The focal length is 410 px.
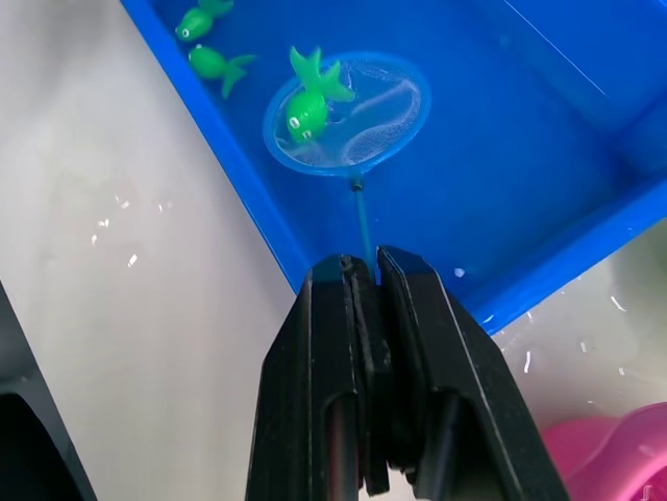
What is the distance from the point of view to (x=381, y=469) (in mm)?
64

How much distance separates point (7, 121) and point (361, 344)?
0.336 metres

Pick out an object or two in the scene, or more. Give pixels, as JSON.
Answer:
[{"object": "net", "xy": [348, 112]}]

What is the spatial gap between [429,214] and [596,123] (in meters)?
0.096

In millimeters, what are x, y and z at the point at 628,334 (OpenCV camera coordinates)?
(147, 43, 201)

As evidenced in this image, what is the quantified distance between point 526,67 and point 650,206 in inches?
4.24

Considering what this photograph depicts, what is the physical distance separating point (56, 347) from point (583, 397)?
0.928ft

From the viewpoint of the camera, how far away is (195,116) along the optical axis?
0.589ft

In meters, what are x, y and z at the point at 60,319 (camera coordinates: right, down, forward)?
(-0.159, 0.042, 0.234)

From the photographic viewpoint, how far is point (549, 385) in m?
0.198

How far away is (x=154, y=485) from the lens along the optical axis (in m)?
0.205

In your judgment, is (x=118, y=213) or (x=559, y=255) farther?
(x=118, y=213)

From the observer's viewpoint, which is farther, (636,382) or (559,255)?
(636,382)

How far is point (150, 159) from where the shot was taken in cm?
25.8

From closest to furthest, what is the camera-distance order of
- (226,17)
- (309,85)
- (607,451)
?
(607,451), (309,85), (226,17)

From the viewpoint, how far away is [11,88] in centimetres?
29.1

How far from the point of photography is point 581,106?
20.3cm

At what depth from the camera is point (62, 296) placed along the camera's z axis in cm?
23.8
